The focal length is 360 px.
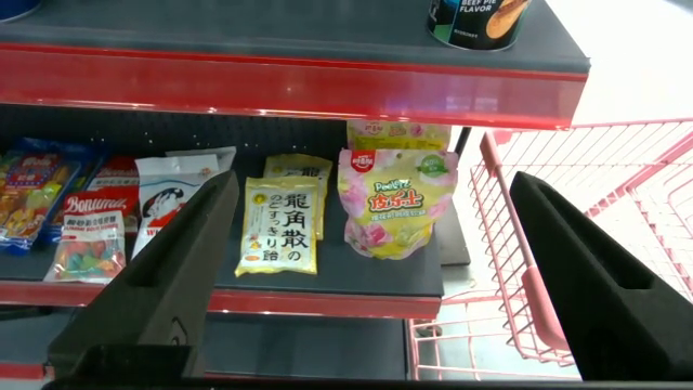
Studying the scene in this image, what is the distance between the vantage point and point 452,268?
1.128 m

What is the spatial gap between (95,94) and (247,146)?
0.482 m

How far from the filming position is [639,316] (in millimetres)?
70

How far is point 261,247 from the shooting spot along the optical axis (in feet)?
1.941

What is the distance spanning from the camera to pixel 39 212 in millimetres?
614

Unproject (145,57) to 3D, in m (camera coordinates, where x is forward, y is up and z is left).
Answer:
(0.237, 0.093, 0.130)

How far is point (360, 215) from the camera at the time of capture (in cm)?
54.4

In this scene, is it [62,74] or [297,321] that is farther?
[297,321]

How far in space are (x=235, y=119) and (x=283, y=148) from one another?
108 mm

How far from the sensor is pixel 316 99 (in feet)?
0.814

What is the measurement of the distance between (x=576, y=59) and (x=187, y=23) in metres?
0.274

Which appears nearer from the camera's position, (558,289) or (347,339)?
(558,289)

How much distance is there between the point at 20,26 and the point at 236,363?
0.838 metres

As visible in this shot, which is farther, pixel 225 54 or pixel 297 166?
pixel 297 166

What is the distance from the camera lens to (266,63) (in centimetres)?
23.8

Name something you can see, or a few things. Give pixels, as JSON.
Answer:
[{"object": "cart", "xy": [547, 308]}]

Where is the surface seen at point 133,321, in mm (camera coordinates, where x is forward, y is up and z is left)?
(66, -23, 39)

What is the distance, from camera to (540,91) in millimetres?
247
